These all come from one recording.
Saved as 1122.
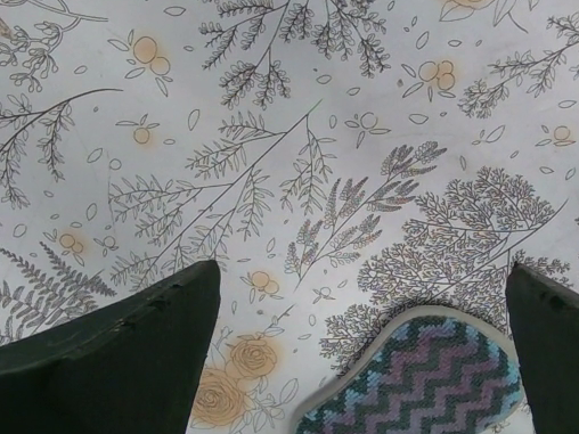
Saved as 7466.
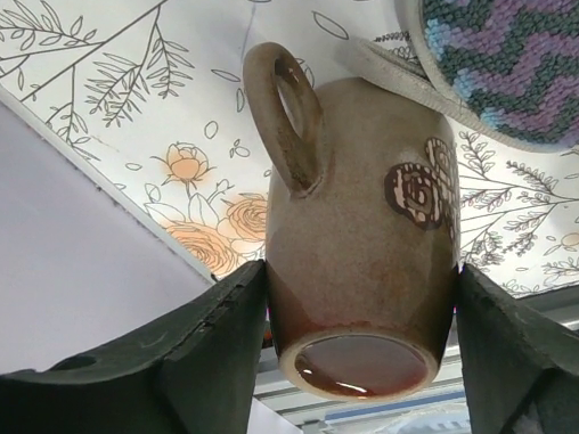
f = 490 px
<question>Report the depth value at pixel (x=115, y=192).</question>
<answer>21.8 cm.</answer>
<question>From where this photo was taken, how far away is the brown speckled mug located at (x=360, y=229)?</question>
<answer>12.0 cm.</answer>
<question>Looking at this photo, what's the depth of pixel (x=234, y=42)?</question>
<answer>15.8 cm.</answer>
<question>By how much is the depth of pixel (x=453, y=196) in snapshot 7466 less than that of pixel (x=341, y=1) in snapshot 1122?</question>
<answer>8.4 cm.</answer>
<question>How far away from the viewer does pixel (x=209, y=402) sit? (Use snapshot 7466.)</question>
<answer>9.4 cm.</answer>
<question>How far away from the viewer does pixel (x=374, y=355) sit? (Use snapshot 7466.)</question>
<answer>11.7 cm.</answer>
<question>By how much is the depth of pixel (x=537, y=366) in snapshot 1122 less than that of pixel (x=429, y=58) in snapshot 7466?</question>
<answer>2.5 cm.</answer>
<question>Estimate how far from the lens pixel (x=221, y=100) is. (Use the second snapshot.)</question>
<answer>17.5 cm.</answer>
